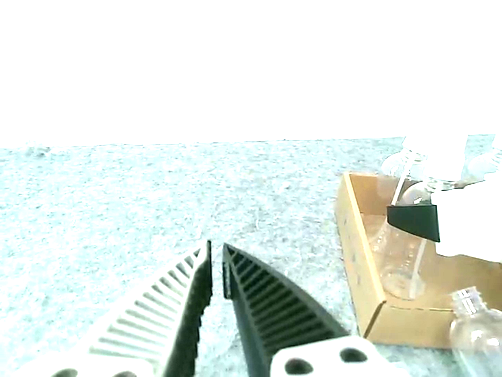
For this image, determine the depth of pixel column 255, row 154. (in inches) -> Maybe 16 in.
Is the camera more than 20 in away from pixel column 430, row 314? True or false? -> false
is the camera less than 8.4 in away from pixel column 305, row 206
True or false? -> false
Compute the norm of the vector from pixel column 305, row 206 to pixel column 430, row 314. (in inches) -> My estimate is 6 in.
